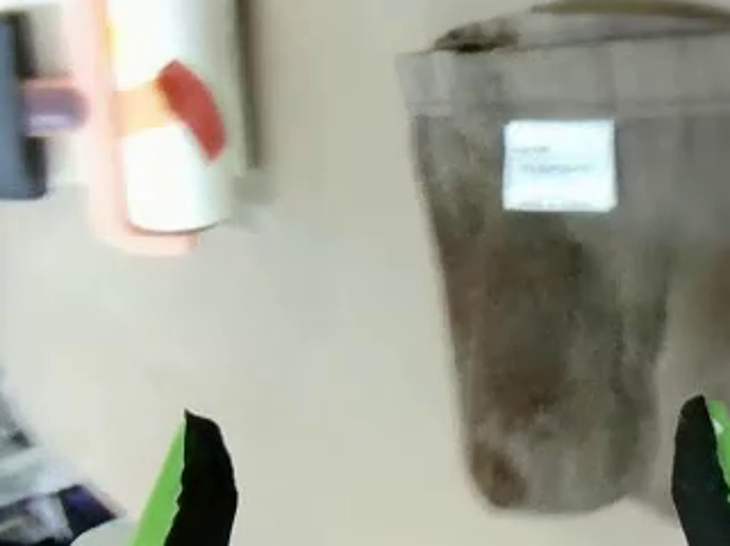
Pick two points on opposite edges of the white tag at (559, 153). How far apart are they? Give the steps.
Physical size ≈ 2.6 cm
Edges: (559, 121), (559, 210)
Apparent size = 210 - 121 = 89 px
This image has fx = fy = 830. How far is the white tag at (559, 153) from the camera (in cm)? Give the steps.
Distance from the camera = focal length · physical size / apparent size = 830 · 2.6 / 89 = 24.2 cm
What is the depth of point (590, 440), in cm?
25.9
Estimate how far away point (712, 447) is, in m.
0.12
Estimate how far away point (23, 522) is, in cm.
211.5
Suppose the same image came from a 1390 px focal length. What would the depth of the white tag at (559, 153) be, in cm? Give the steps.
Distance from the camera = focal length · physical size / apparent size = 1390 · 2.6 / 89 = 40.6 cm
